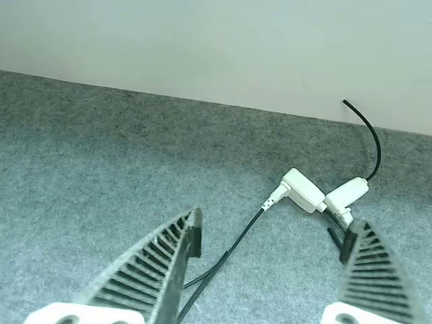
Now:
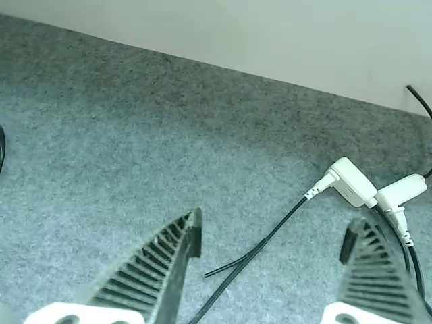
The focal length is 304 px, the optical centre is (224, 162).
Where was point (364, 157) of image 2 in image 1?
[314, 167]
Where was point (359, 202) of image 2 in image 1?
[311, 208]
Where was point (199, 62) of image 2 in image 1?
[159, 95]
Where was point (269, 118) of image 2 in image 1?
[226, 140]
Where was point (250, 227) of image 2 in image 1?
[214, 242]
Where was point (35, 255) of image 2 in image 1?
[8, 291]
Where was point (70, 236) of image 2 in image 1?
[42, 269]
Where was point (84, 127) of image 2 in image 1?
[53, 164]
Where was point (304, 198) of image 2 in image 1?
[261, 210]
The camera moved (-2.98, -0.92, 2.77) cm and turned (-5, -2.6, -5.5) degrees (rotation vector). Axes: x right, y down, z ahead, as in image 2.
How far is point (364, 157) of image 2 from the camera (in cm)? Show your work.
In image 1: (314, 167)
Lens distortion: small
With the camera's turn undone = (314, 167) rotated by (5, 2.6, 5.5) degrees = (330, 150)
Parallax in x = 330 - 364 = -34 px
Pixels from centre = 330 - 224 = 106 px
Depth = (focal length * move right - pixels from centre * move ahead) / parallax = (304 * (-2.98) - 106 * 2.77) / (-34) = (-905.92 - 293.62) / (-34) = -1199.54 / (-34) = 35.3 cm
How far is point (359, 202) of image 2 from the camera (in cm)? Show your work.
In image 1: (311, 208)
Lens distortion: small
With the camera's turn undone = (311, 208) rotated by (5, 2.6, 5.5) degrees = (322, 190)
Parallax in x = 322 - 359 = -37 px
Pixels from centre = 322 - 224 = 98 px
Depth = (focal length * move right - pixels from centre * move ahead) / parallax = (304 * (-2.98) - 98 * 2.77) / (-37) = (-905.92 - 271.46) / (-37) = -1177.38 / (-37) = 31.8 cm
